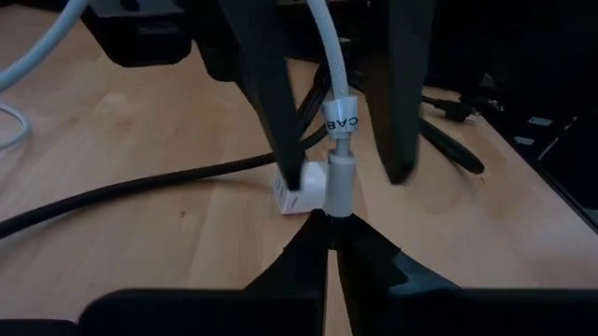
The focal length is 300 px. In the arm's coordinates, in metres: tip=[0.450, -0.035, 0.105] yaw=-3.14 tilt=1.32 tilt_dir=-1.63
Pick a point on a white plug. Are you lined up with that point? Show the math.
White plug: at (337, 210)
Spot straight below the gripper: (329, 223)
Error right in the image: about -0.001 m
Error up in the image: about -0.005 m (as if seen from straight overhead; perspective puts the point's pixel above the landing spot)
Image right, in the arm's axes = (cos(yaw), sin(yaw)) = (cos(-3.14), sin(-3.14)) = (-1.000, -0.002)
Image up, in the arm's axes = (-sin(yaw), cos(yaw)) = (0.002, -1.000)
Move = error right * image right + error up * image up = -0.001 * (-1.000, -0.002) + (-0.005) * (0.002, -1.000) = (0.001, 0.005) m
Target = tip + move = (0.450, -0.035) + (0.001, 0.005) = (0.451, -0.030) m
Distance to move = sqrt(0.001^2 + 0.005^2) = 0.005 m
Lined up (within 0.02 m)? 0.005 < 0.02, so yes
